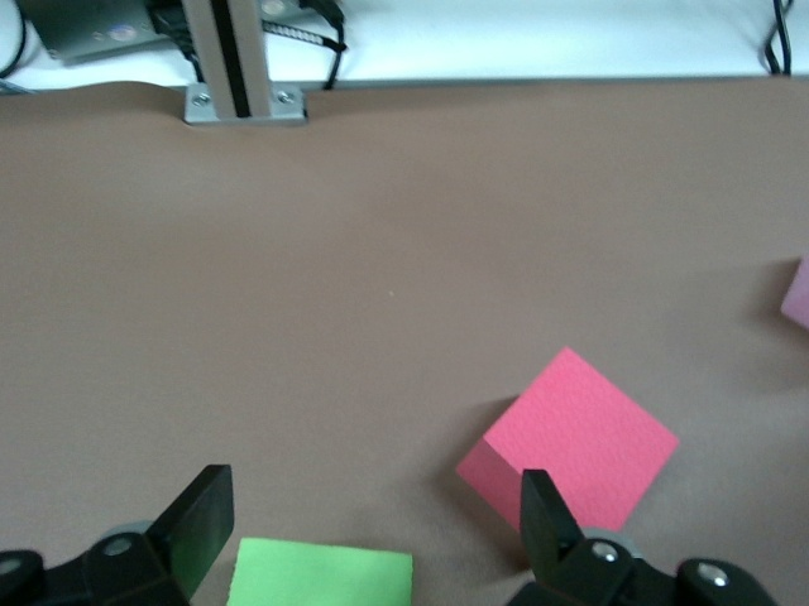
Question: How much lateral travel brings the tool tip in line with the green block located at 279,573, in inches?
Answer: Left 1.3 in

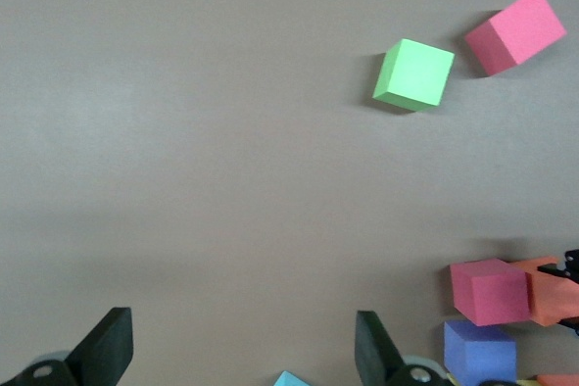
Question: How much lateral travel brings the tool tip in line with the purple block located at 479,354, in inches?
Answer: Right 10.1 in

